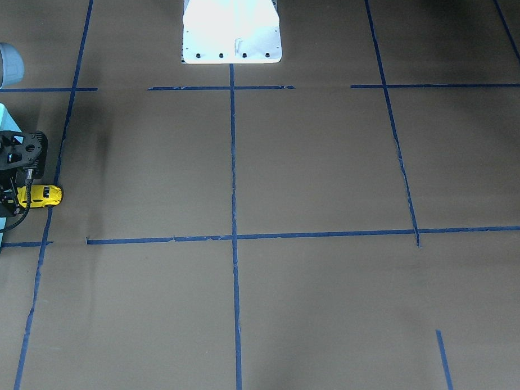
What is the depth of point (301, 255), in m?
0.820
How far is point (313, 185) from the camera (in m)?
0.892
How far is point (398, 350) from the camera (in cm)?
75.3
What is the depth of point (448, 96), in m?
1.016
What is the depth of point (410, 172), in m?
0.919
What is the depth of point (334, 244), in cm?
84.0
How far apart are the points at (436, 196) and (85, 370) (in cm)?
81.3
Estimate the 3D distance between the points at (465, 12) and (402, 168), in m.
0.583
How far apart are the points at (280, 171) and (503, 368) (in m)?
0.597
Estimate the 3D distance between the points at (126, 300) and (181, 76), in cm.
56.9
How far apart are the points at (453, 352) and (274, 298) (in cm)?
36.4
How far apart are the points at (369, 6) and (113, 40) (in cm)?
73.2
